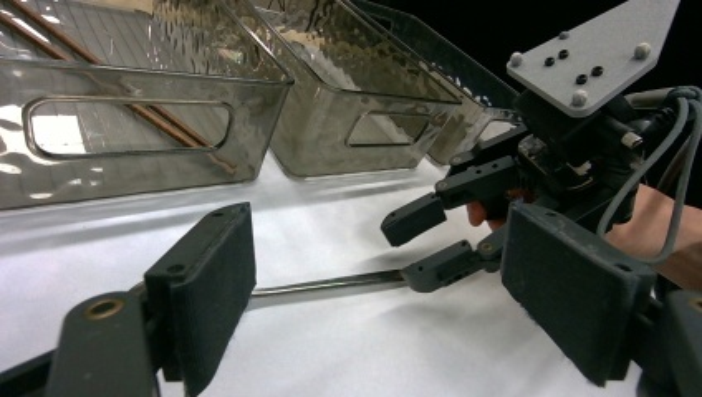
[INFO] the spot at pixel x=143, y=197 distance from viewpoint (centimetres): 19.9
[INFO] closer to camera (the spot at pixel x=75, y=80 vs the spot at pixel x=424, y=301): spot at pixel x=75, y=80
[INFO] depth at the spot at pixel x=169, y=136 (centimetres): 23.8
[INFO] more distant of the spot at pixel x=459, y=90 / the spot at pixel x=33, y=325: spot at pixel x=459, y=90
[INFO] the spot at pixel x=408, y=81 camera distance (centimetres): 36.5
